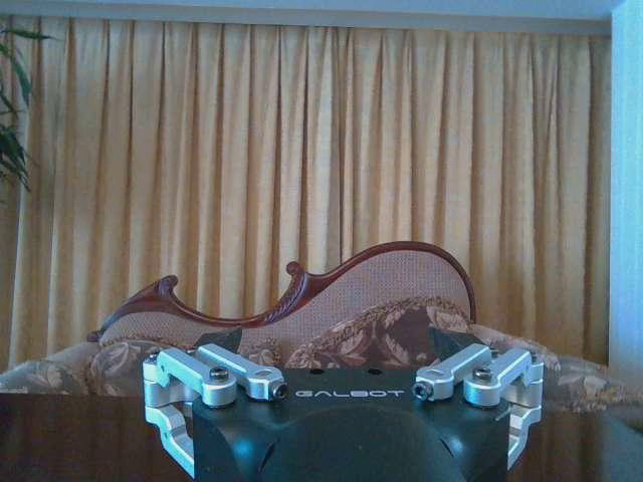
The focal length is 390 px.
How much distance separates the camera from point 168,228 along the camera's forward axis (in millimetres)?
2283

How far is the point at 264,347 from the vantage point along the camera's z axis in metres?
1.580

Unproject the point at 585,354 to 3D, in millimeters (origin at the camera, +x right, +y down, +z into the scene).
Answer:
(1545, 644, 2250)

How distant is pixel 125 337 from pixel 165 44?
1.737 meters

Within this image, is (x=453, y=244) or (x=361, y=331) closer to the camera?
(x=361, y=331)

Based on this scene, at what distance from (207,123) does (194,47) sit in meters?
0.464

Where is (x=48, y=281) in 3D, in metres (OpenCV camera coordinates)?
(-1.556, 0.221, 2.253)

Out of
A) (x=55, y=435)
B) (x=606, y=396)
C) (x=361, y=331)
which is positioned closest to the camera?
(x=55, y=435)

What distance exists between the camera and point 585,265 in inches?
90.00

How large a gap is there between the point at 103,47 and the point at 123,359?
1885 millimetres

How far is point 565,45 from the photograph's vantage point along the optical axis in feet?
7.691

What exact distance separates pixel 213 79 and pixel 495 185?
1.771 meters

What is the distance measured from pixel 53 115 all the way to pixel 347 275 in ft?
6.453

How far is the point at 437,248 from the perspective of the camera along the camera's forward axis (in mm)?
1776

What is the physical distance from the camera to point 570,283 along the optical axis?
2311 mm

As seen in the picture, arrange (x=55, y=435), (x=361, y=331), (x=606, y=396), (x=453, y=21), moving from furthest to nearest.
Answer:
(x=453, y=21) → (x=361, y=331) → (x=606, y=396) → (x=55, y=435)

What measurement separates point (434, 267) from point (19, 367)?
1.616 m

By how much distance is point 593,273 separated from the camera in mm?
2285

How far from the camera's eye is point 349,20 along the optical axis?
2.219 meters

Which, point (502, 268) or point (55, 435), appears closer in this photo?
point (55, 435)

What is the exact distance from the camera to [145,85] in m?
2.294

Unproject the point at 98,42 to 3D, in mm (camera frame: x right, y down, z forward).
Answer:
(-1290, -1188, 2297)

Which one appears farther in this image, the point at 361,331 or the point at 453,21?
the point at 453,21
